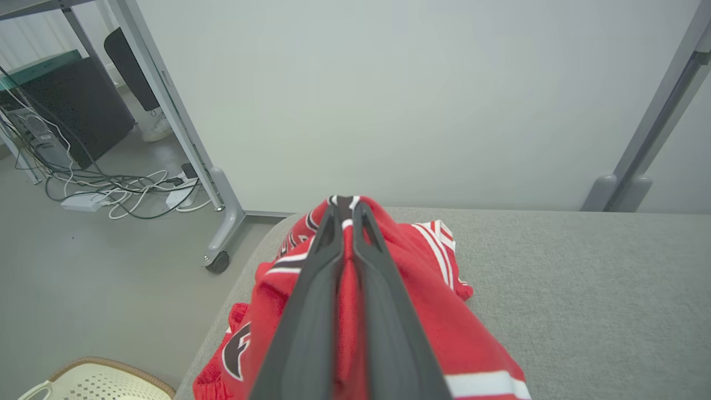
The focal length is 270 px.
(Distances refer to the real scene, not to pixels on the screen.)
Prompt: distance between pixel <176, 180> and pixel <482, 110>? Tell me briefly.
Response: It's about 114.1 centimeters.

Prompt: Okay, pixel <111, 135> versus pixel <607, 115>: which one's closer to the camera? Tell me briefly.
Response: Should be pixel <607, 115>.

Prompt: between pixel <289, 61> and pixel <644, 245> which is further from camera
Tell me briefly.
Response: Pixel <289, 61> is more distant.

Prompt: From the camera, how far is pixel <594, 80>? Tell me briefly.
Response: The depth is 45.9 centimeters.

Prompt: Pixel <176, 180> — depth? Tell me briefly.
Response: Approximately 110.5 centimeters.

